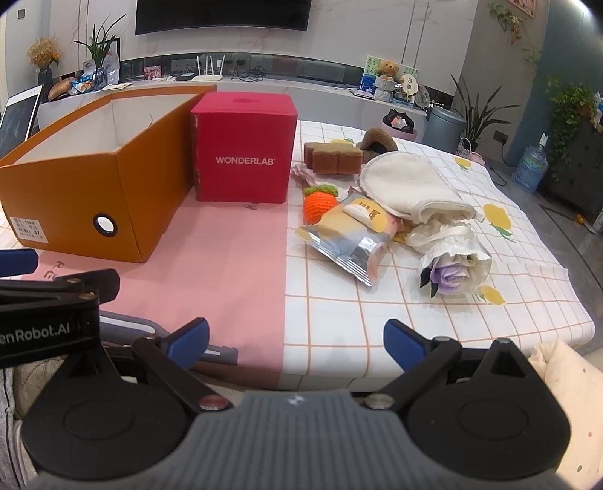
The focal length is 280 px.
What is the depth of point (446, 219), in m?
0.286
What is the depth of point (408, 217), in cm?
29.4
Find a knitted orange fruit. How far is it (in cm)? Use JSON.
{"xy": [319, 199], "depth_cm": 29.7}
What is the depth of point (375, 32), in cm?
138.2
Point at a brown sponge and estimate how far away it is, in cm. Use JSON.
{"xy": [321, 157], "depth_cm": 33.8}
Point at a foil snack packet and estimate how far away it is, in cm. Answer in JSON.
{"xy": [352, 233], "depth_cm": 26.2}
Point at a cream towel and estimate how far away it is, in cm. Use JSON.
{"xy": [400, 181], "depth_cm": 34.6}
